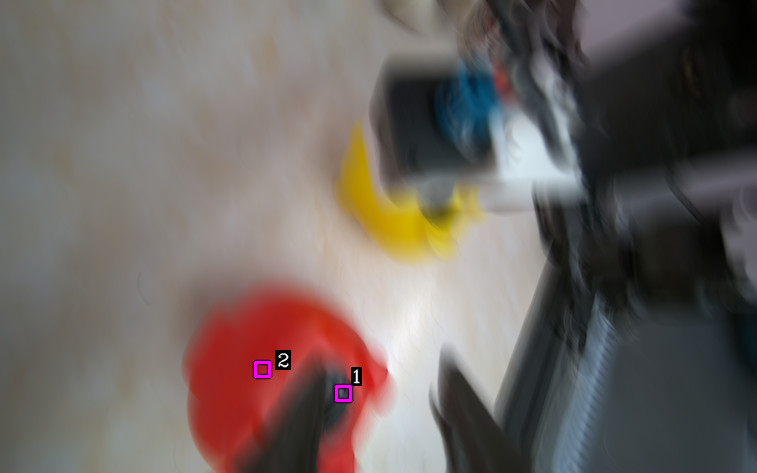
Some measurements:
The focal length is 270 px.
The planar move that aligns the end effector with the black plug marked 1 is 2.3 centimetres to the left and 7.3 centimetres down.
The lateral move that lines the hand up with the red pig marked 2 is 6.4 centimetres to the left.
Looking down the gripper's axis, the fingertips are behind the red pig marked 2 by 3.3 centimetres.
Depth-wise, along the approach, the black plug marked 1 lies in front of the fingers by 4.1 centimetres.
